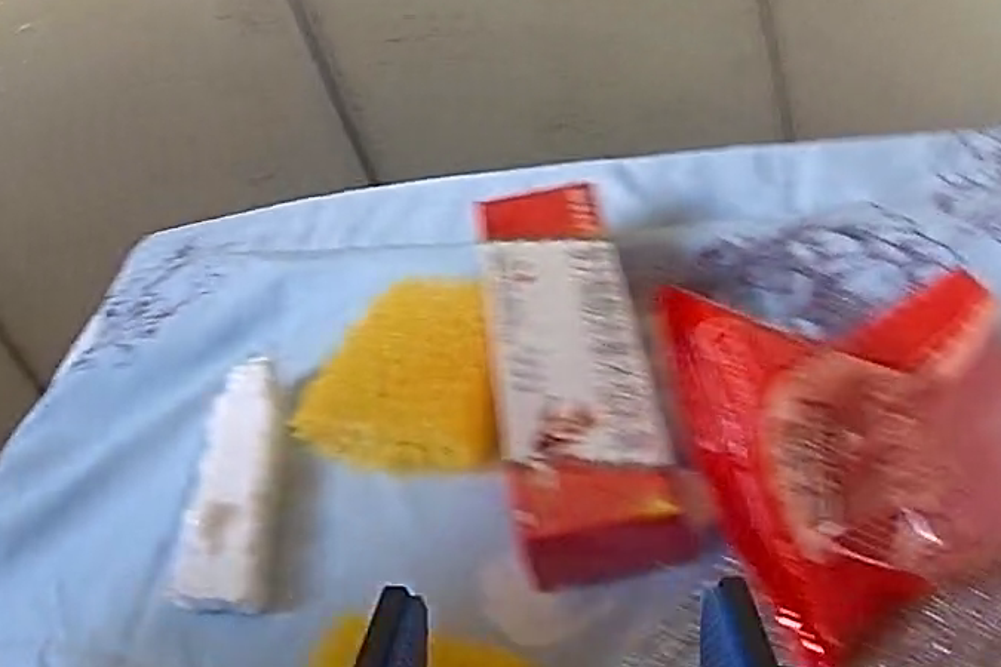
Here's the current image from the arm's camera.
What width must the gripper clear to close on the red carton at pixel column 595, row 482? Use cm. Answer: Roughly 4.1 cm
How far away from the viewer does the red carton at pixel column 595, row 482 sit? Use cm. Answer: Roughly 21.6 cm
